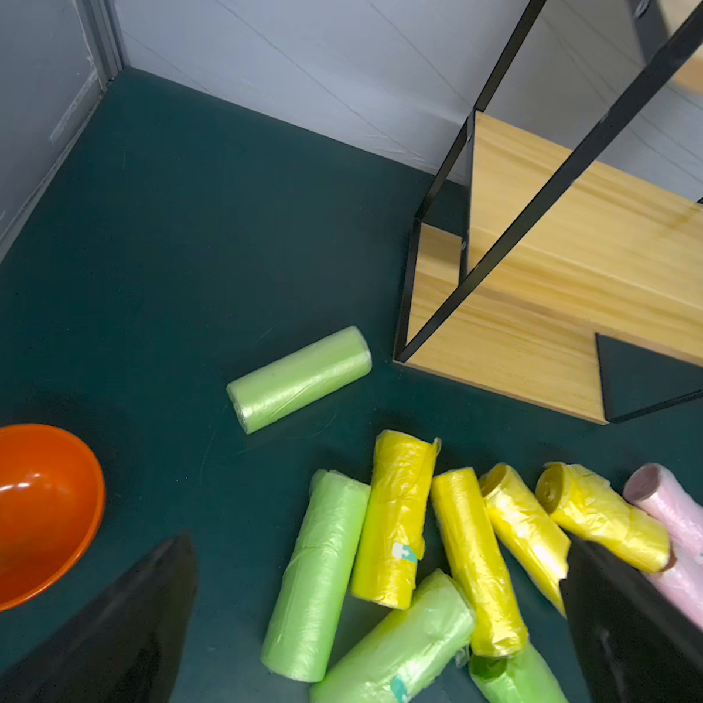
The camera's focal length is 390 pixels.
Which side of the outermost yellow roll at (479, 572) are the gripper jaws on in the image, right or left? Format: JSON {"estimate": "left"}
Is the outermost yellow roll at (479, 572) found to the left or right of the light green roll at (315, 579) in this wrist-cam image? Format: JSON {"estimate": "right"}
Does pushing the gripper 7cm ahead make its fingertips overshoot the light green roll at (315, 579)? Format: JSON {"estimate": false}
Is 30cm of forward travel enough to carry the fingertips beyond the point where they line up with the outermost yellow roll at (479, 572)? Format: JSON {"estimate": true}
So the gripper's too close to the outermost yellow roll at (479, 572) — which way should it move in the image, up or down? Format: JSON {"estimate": "up"}
